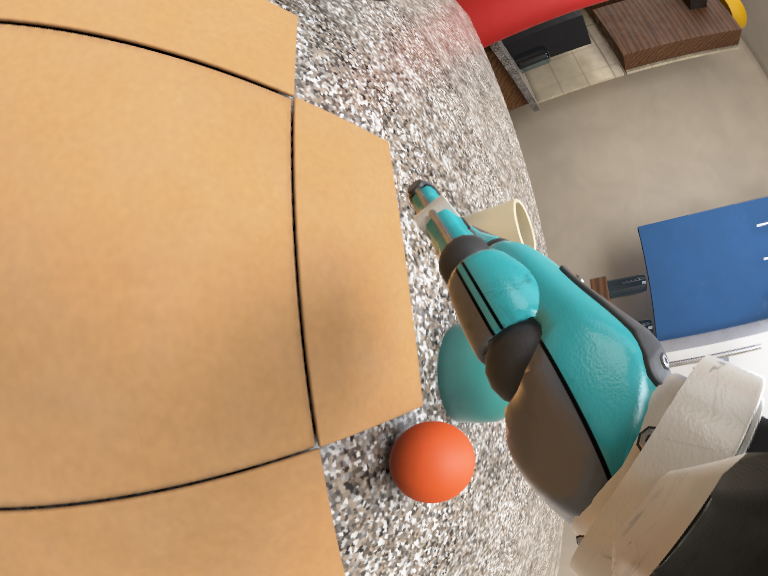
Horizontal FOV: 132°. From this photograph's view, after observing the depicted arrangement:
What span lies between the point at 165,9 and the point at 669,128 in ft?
9.127

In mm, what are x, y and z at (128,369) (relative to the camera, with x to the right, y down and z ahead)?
(-102, 33, 103)

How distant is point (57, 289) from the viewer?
0.084 m

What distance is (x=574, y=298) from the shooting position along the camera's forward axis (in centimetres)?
5.4

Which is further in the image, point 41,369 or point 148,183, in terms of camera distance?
point 148,183

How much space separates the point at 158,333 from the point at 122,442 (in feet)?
0.161

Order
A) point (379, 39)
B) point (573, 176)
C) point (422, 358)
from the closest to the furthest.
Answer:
point (422, 358), point (379, 39), point (573, 176)

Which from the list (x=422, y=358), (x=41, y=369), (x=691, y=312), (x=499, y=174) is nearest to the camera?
(x=41, y=369)

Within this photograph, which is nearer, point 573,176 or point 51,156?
point 51,156

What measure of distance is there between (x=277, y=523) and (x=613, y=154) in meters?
2.674

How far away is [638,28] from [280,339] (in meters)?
2.533

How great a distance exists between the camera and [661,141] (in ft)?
5.289

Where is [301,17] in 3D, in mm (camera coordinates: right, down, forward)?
(-75, -246, 225)

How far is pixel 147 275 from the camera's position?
0.116 m

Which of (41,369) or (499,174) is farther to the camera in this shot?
(499,174)

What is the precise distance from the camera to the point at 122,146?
4.30 inches

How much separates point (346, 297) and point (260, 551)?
0.502ft

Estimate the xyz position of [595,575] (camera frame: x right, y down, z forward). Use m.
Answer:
(0.029, 0.039, 0.026)

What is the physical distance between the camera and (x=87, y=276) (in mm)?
95

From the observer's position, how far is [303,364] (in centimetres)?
17.1

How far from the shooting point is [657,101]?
158.3 centimetres

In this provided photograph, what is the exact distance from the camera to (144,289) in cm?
11.4

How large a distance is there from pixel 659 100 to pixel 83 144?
293.7 centimetres
